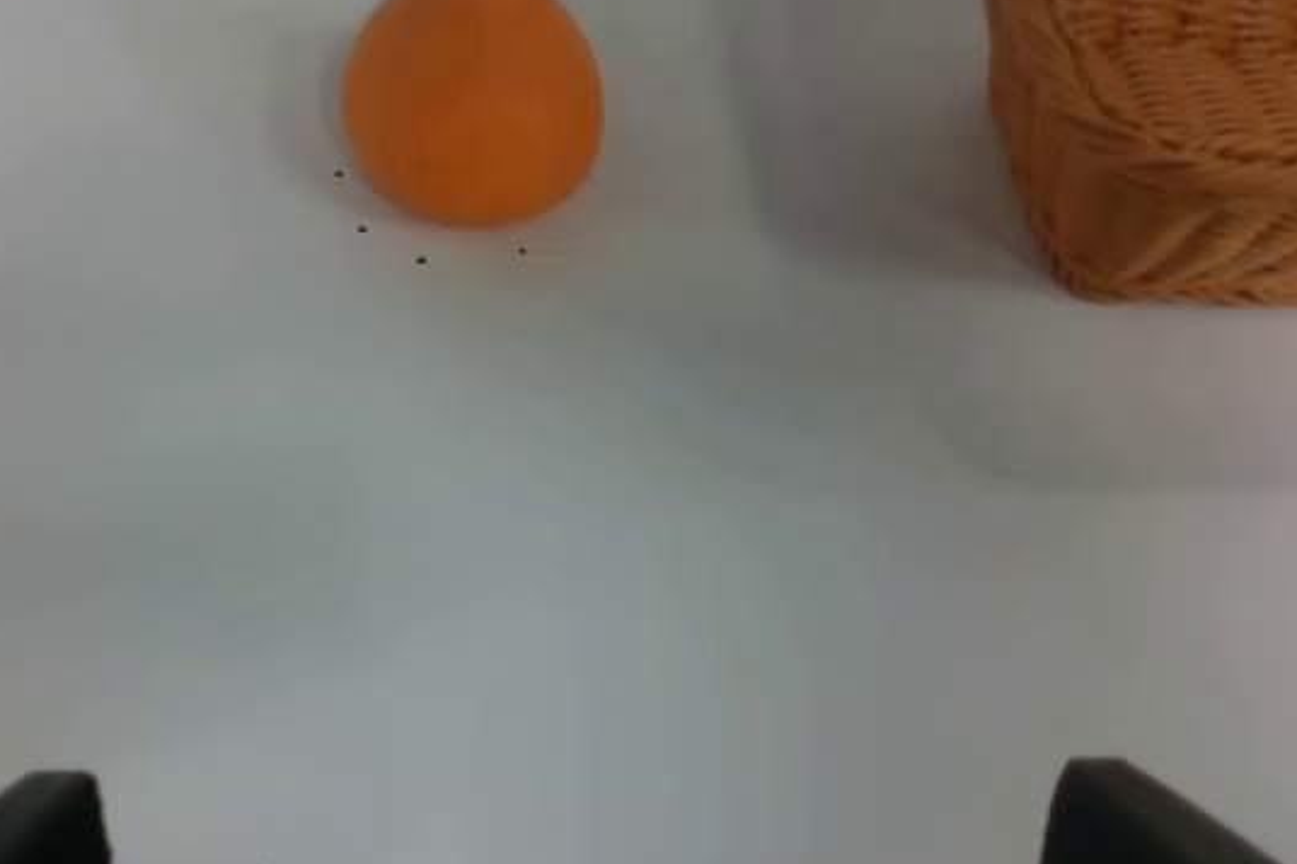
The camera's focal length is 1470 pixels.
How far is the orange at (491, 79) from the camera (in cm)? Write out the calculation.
Real span ~ 8.4 cm
Edges: (361, 168), (578, 21)
Span in pixels = sqrt((578 - 361)**2 + (168 - 21)**2) = 262 px
Depth = focal length * real span / span in pixels = 1470 * 8.4 / 262 = 47.1 cm
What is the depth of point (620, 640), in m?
0.41
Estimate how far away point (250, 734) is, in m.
0.39
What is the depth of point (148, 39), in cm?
54.0
